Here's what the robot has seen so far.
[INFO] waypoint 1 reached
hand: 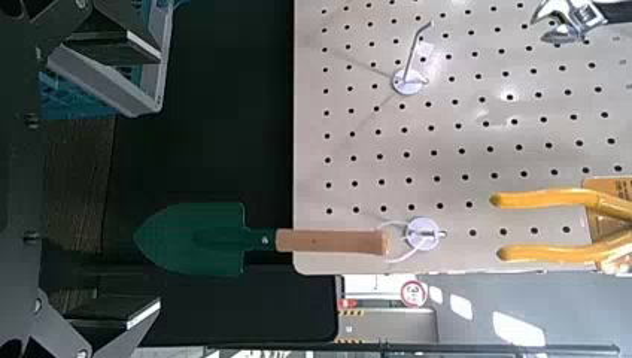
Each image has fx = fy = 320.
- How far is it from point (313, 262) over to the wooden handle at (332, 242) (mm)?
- 95 mm
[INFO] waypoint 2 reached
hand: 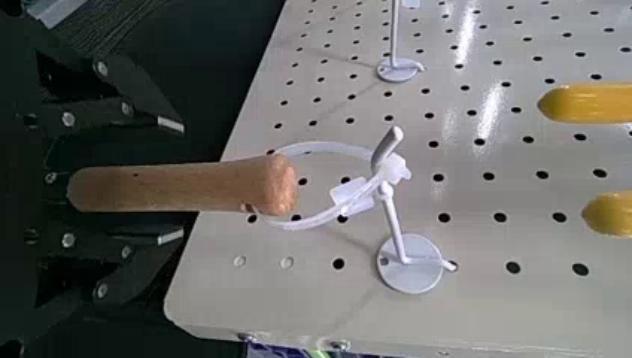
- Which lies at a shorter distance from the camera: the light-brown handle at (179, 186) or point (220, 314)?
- The light-brown handle at (179, 186)
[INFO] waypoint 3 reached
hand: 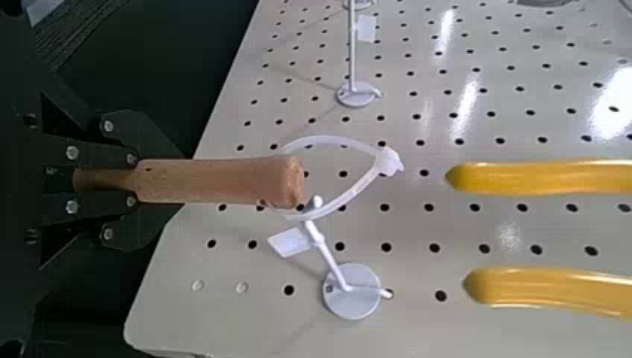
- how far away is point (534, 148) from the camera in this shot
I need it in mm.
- 229 mm
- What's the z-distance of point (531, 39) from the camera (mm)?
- 303 mm
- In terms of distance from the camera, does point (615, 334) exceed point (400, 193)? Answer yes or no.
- No
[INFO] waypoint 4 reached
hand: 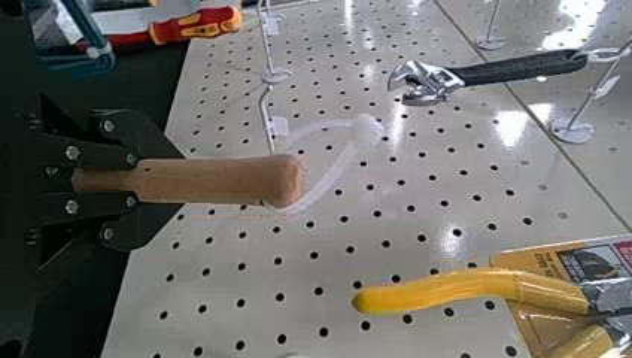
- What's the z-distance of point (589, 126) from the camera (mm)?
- 313 mm
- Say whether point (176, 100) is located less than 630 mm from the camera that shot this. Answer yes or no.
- Yes
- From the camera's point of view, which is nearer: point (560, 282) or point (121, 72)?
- Point (560, 282)
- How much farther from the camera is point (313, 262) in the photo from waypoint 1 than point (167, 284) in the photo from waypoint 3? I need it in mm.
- 134 mm
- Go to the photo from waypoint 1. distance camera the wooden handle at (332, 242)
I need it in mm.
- 252 mm
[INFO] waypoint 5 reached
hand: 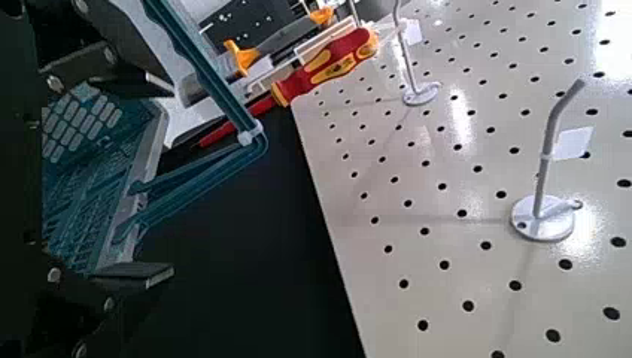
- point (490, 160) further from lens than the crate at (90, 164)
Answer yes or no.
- No
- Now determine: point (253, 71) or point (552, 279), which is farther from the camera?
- Point (253, 71)
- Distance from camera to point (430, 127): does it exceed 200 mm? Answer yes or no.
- Yes
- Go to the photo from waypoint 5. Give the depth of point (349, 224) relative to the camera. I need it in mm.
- 265 mm
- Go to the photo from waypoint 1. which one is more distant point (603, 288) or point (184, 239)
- Point (603, 288)
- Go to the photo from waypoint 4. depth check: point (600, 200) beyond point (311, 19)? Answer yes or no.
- No
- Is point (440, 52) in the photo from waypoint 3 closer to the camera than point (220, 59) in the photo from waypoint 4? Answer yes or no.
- Yes
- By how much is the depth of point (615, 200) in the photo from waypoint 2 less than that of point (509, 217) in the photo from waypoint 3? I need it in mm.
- 123 mm
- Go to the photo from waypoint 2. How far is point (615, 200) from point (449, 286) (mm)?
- 92 mm
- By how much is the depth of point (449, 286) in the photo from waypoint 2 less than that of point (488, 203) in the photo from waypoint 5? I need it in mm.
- 65 mm
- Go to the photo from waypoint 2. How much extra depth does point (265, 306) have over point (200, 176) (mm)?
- 61 mm
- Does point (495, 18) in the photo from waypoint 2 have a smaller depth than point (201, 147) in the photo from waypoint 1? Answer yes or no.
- Yes
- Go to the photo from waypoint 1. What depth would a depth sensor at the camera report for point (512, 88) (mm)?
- 351 mm
